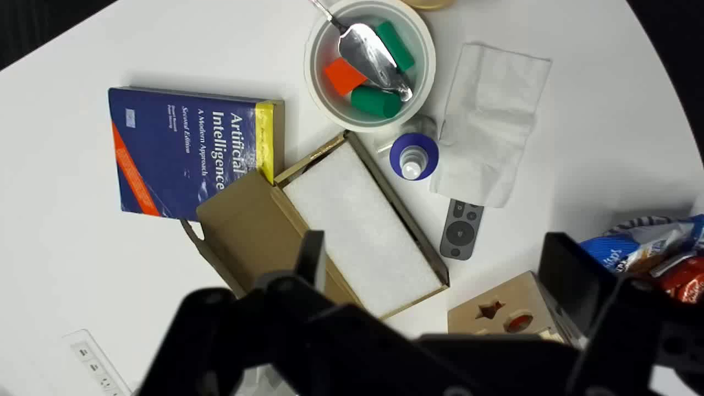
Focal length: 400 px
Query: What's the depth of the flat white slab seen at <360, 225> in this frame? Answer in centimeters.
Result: Maybe 55.5 centimeters.
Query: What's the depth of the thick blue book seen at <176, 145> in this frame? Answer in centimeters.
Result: Maybe 56.7 centimeters.
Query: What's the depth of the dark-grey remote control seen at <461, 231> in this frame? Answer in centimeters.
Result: Maybe 57.0 centimeters.
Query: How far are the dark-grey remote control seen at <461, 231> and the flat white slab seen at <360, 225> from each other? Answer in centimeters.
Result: It comes to 14.4 centimeters.
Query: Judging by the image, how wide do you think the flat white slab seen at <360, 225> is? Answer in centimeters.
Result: Around 11.5 centimeters across.
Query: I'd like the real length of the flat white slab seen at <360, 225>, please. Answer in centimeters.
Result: Maybe 23.6 centimeters.
